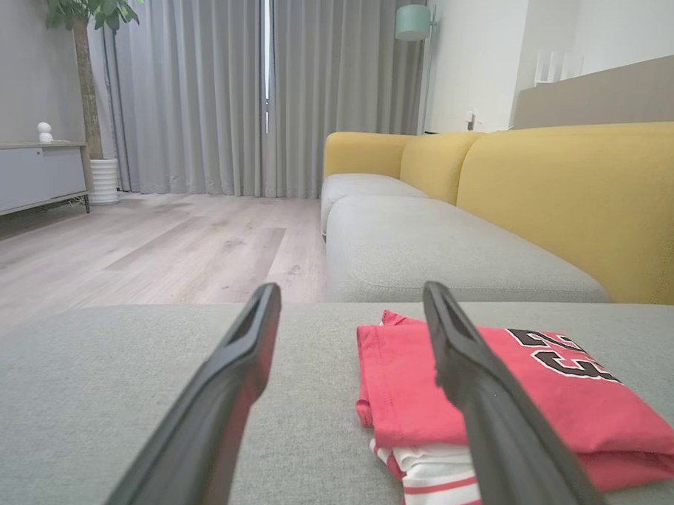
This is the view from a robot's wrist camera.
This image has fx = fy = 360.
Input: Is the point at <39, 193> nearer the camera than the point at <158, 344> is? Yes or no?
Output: no
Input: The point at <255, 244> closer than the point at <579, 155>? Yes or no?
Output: no
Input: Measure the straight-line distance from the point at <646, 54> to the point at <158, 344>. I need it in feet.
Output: 6.1
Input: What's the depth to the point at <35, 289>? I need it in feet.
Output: 4.4
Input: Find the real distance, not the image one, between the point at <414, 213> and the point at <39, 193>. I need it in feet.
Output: 7.4
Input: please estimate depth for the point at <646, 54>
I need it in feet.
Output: 4.3
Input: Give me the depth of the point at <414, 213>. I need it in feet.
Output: 3.9
